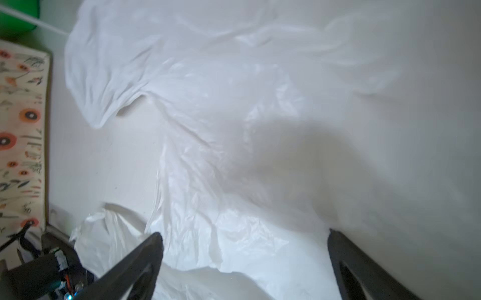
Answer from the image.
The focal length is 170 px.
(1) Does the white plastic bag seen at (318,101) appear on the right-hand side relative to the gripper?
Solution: Yes
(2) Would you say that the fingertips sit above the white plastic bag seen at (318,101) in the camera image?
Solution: No
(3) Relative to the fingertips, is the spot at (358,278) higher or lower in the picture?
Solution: Lower
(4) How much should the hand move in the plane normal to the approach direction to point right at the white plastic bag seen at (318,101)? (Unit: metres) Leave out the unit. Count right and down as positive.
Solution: [0.056, -0.058]
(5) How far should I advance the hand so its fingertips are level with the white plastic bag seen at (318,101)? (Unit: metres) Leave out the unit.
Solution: 0.067
